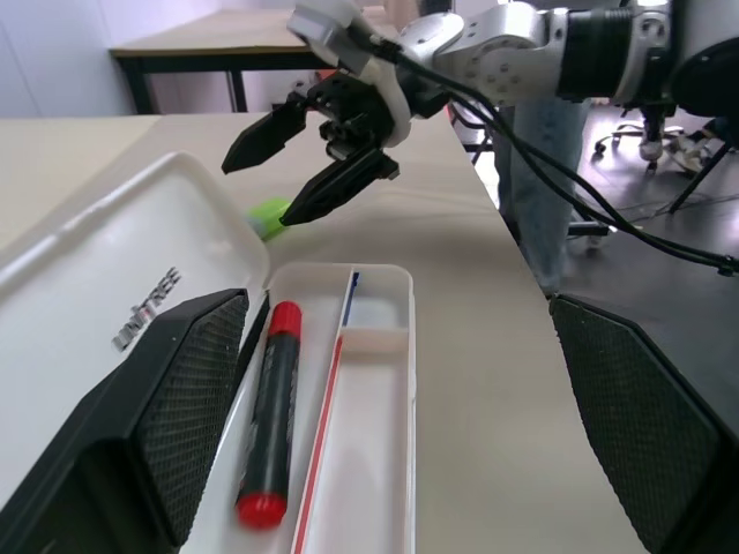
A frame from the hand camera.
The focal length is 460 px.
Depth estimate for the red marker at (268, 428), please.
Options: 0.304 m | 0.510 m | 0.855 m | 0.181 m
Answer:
0.181 m
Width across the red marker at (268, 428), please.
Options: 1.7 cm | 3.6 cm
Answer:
1.7 cm
